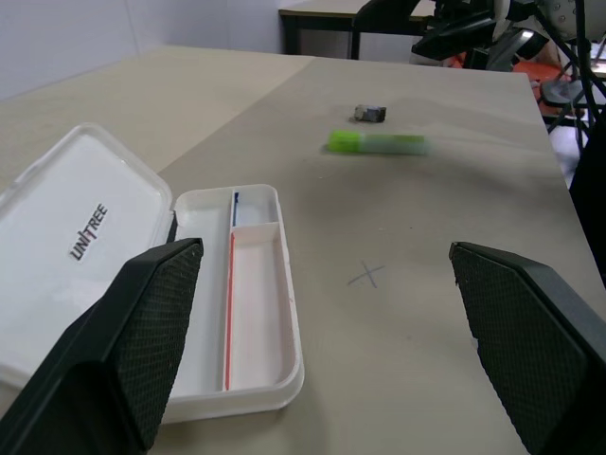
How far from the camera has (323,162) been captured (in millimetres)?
371

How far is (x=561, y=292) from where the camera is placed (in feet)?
0.223

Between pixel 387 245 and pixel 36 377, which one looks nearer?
pixel 36 377

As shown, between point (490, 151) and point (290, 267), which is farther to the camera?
point (490, 151)

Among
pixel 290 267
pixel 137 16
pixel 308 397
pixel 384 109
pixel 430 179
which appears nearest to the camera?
pixel 308 397

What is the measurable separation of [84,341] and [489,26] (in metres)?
0.321

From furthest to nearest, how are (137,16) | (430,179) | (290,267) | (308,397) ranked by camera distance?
(137,16)
(430,179)
(290,267)
(308,397)

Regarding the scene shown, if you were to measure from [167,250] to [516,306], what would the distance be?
7.4 cm

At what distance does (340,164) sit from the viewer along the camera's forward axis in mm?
370

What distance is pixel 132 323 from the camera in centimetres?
6.2

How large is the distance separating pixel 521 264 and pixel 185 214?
259mm

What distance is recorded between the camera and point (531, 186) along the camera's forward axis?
339mm

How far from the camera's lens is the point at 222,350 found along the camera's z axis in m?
0.200

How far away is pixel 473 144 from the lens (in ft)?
1.347

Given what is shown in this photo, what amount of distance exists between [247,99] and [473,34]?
0.339 metres

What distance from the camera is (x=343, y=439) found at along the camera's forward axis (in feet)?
0.527

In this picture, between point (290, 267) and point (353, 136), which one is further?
point (353, 136)

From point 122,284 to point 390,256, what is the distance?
0.207 metres

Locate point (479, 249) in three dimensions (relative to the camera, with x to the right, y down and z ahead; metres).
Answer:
(0.043, 0.005, 0.090)

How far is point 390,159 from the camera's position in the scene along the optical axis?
14.96 inches

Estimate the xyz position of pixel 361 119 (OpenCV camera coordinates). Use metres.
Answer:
(0.075, -0.139, 0.474)

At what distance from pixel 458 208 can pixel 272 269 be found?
0.539 feet

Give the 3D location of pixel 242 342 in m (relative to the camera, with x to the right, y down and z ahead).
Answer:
(-0.032, 0.061, 0.203)
